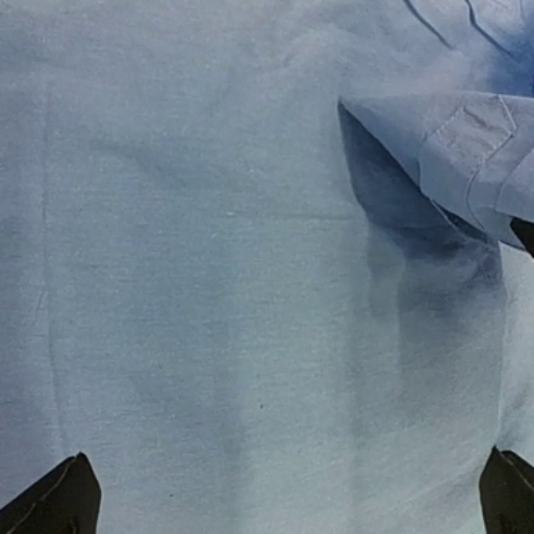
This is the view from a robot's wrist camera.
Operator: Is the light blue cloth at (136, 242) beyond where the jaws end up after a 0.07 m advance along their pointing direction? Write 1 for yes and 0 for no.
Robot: 1
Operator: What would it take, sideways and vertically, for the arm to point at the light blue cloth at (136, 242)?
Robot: 0.060 m to the left, then 0.014 m up.
